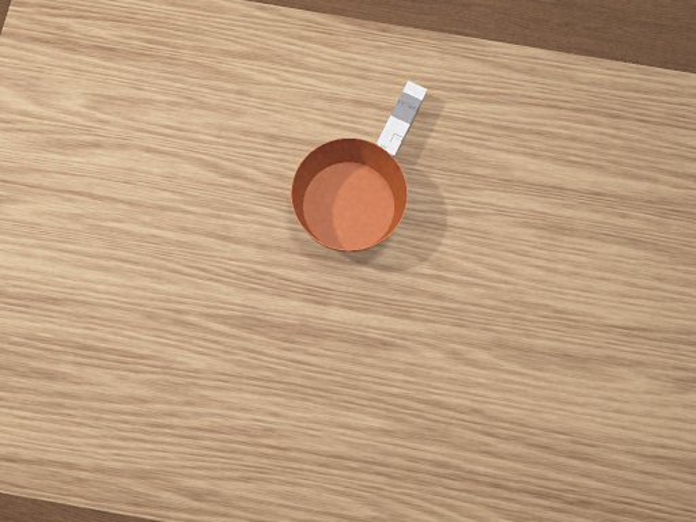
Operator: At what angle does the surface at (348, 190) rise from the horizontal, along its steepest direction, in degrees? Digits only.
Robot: 0
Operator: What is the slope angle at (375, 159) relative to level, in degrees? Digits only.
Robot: 80
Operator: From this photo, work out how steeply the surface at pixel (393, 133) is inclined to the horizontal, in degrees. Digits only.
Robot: 1
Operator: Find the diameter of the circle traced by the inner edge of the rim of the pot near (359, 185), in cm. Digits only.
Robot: 15
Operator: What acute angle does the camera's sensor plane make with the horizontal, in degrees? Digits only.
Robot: 9
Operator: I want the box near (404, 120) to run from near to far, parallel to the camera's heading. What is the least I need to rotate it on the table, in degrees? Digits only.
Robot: 22
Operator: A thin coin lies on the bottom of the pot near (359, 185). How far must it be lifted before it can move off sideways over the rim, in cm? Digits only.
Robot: 6
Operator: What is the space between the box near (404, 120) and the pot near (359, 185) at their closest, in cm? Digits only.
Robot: 1
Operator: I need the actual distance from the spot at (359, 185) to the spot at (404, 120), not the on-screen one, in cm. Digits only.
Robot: 11
